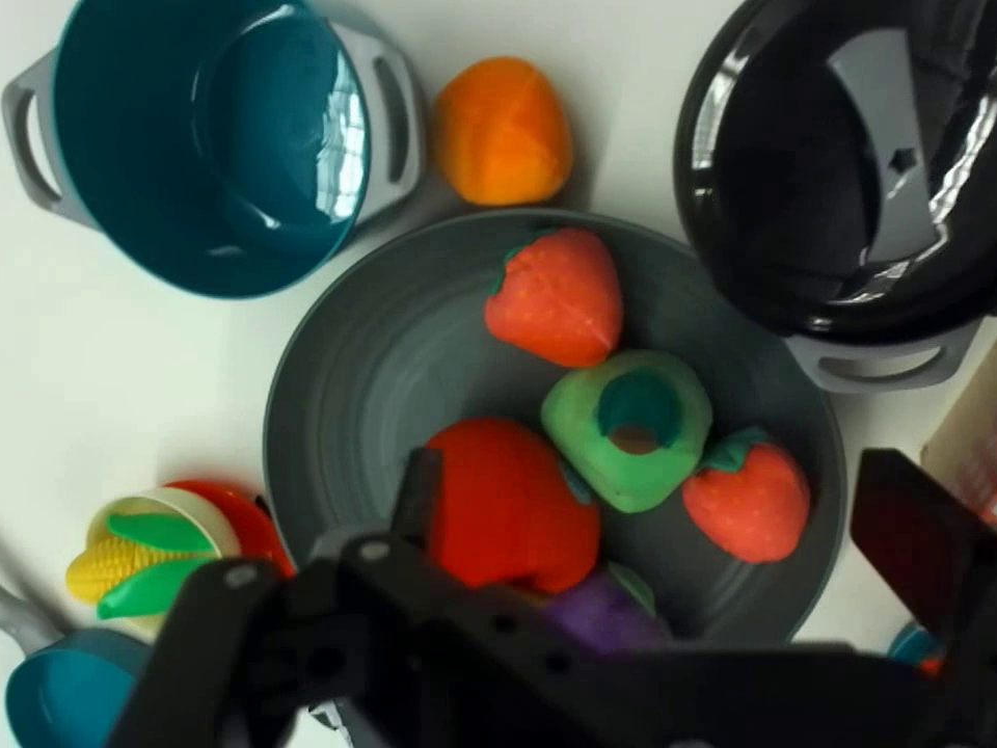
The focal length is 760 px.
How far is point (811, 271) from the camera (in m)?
0.225
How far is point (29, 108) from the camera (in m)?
0.269
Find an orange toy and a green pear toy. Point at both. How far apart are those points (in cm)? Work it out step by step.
Orange toy: at (505, 131), depth: about 27.2 cm
Green pear toy: at (626, 431), depth: about 25.4 cm
Gap across the image: about 11.3 cm
Depth gap = 27.2 - 25.4 = 1.8 cm
Total distance = sqrt(gap across the image^2 + depth gap^2) = sqrt(11.3^2 + 1.8^2) = 11.4 cm
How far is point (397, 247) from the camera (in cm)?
30.2
